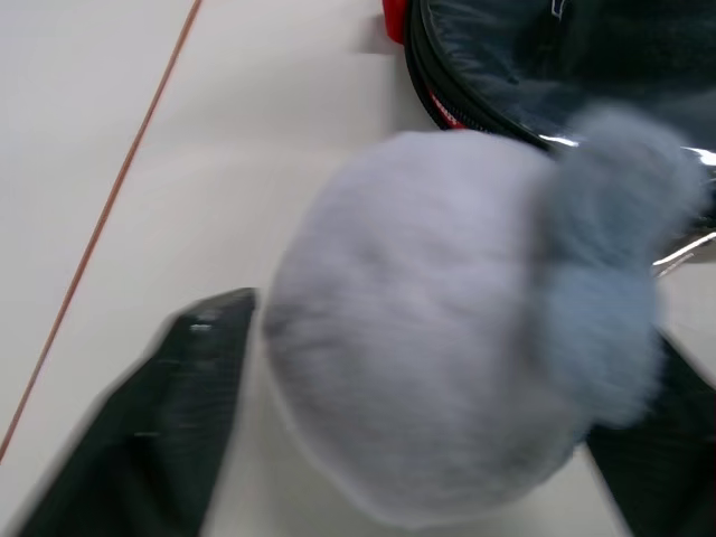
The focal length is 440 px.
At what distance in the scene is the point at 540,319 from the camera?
61 millimetres

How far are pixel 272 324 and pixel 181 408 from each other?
0.082 feet

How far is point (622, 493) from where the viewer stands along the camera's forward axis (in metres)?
0.071

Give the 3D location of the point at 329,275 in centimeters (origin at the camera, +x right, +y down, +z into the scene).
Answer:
(-0.5, 0.1, 7.6)

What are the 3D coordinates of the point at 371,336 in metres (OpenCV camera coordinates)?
(0.002, 0.010, 0.069)

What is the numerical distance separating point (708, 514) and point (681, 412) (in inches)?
0.52

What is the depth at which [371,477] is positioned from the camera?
74 millimetres

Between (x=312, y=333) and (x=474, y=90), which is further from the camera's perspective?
(x=474, y=90)

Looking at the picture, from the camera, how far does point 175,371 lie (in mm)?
65

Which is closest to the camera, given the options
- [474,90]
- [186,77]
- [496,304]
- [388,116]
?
[496,304]

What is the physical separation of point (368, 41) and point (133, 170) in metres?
0.113

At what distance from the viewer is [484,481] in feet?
0.229

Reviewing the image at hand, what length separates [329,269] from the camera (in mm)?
76

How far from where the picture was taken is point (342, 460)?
0.076m

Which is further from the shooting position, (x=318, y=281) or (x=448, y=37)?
(x=448, y=37)

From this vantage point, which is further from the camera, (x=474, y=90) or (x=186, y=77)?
(x=186, y=77)

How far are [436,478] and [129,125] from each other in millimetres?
196

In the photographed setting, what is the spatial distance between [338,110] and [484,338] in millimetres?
134

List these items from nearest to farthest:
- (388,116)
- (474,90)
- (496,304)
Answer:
1. (496,304)
2. (474,90)
3. (388,116)

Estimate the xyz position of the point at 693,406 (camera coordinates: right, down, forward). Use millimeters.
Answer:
(47, 19, 60)

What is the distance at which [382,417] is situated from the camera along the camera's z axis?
0.069 meters

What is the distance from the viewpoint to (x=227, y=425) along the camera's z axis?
0.080 meters

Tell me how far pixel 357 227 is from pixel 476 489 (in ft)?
0.154
